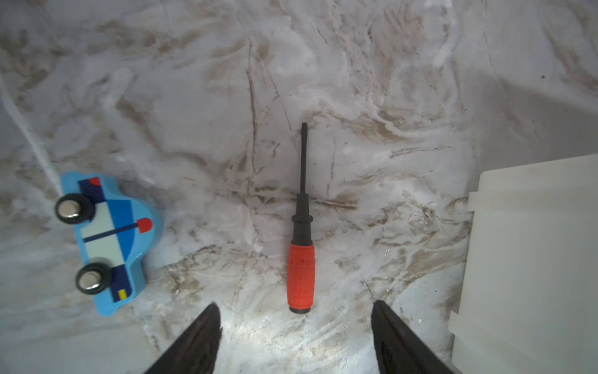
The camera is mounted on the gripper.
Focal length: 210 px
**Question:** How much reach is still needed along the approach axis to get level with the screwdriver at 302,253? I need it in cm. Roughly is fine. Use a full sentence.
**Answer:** Along the tool axis, the screwdriver at 302,253 sits beyond the tool tip by 5 centimetres.

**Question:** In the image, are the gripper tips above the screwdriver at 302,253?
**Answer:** No.

